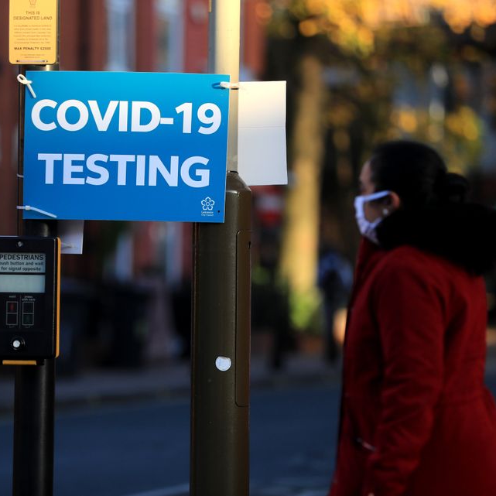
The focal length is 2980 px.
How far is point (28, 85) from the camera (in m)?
9.617
